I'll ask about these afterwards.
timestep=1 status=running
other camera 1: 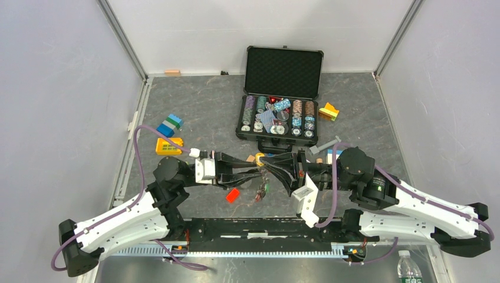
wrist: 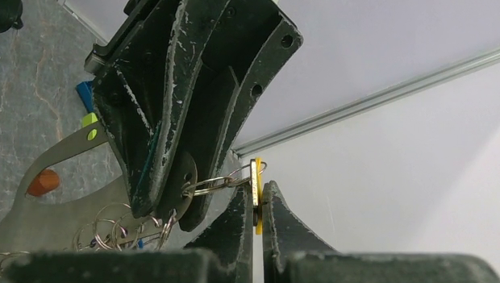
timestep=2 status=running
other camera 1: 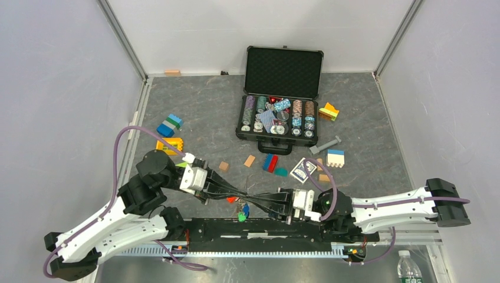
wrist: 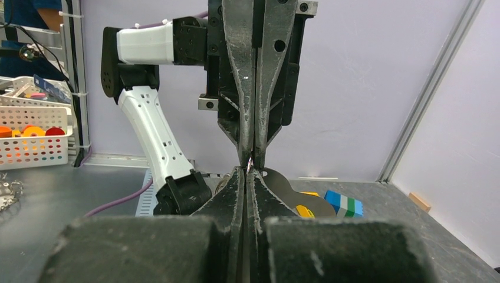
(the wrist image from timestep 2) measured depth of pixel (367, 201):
30 inches.
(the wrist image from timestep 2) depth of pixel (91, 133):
26 inches.
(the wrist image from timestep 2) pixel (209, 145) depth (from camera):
30 inches.
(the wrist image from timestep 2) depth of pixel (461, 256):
25 inches.
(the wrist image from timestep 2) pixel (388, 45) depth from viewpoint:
29 inches.
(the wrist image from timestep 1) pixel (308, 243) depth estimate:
3 inches.
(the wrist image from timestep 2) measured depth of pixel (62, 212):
20 inches.
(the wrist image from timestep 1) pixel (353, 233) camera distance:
32 inches.
